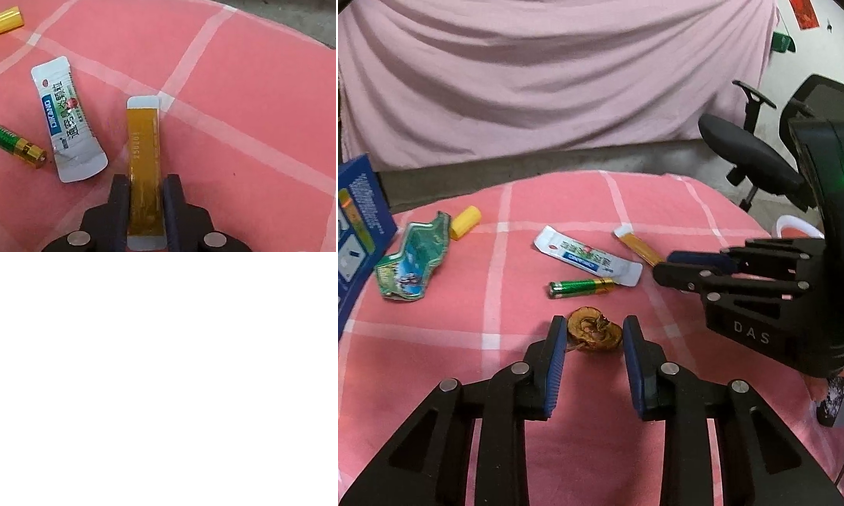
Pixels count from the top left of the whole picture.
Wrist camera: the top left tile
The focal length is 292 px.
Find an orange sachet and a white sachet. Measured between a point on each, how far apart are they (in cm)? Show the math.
Orange sachet: pixel (144, 152), depth ≈ 12.4 cm
White sachet: pixel (69, 118), depth ≈ 14.1 cm
Offset in the image plane ≈ 3.9 cm
Depth offset = 14.1 - 12.4 = 1.7 cm
Distance = √(offset in the image plane² + depth offset²) = √(3.9² + 1.7²) = 4.3 cm
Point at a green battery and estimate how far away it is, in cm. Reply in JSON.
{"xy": [10, 141], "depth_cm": 12.6}
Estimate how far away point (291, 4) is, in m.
0.839
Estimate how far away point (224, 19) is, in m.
0.182
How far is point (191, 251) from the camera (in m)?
0.074
